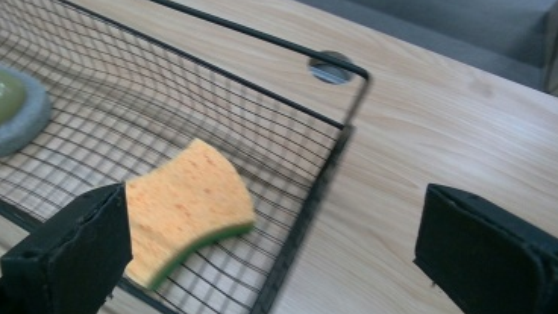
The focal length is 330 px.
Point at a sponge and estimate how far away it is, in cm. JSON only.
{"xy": [190, 210], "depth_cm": 23.0}
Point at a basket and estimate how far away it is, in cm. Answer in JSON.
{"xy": [141, 96], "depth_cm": 30.3}
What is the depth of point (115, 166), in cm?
26.6
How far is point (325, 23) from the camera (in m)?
0.378
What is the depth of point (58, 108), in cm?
29.2
